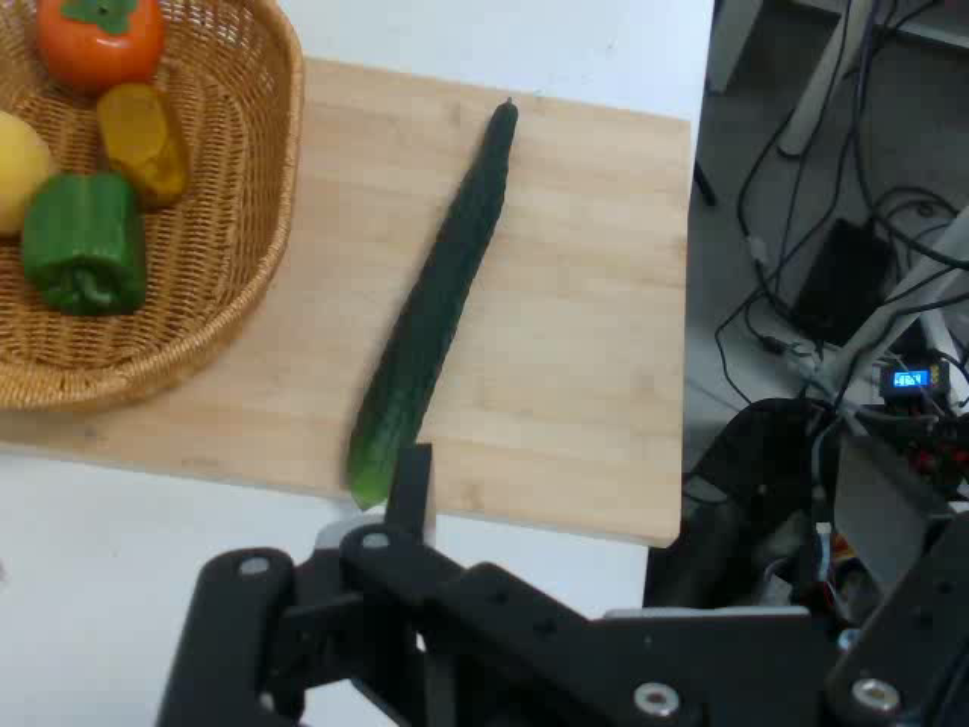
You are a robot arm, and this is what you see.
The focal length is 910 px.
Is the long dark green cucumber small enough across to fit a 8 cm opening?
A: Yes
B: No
A
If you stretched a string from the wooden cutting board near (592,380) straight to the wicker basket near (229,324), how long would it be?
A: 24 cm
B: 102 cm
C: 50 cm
A
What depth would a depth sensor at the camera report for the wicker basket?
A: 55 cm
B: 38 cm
A
